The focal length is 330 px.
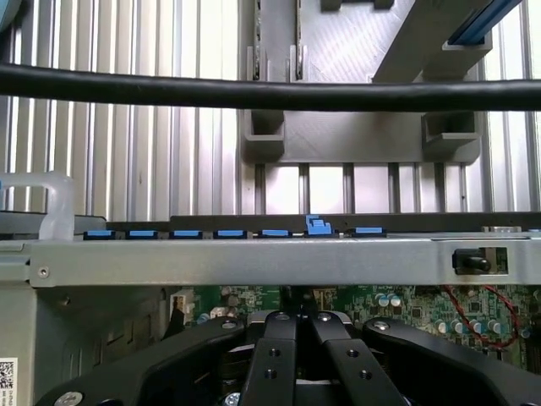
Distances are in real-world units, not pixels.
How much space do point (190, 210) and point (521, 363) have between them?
295 mm

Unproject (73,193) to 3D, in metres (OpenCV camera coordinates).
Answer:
(-0.102, -0.007, 0.171)

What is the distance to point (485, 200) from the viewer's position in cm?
28.7

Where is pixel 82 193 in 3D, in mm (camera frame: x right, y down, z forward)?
(-174, -13, 306)

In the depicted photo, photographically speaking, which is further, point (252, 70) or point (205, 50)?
point (205, 50)

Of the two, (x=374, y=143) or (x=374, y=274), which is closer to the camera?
(x=374, y=274)

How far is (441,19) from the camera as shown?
18.3 centimetres

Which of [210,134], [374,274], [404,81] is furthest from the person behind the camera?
[210,134]

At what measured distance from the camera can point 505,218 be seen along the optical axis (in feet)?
0.87

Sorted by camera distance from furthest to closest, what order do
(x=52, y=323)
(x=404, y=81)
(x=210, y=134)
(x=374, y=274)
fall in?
(x=210, y=134)
(x=404, y=81)
(x=52, y=323)
(x=374, y=274)

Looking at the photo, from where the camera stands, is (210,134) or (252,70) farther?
(210,134)

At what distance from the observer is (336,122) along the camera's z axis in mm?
294

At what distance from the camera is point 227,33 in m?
0.31

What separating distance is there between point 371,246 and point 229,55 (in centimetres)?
25.3

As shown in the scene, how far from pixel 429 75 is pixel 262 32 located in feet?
0.50

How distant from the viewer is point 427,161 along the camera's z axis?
28.9 cm

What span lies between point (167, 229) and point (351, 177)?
0.545ft

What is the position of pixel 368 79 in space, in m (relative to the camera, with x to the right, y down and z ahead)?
(0.088, -0.113, 0.294)

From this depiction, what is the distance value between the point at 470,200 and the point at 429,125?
7.5 cm

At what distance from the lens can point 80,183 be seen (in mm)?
307

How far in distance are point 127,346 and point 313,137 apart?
215mm

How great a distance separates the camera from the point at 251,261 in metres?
0.12

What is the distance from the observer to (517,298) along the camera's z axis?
260 millimetres
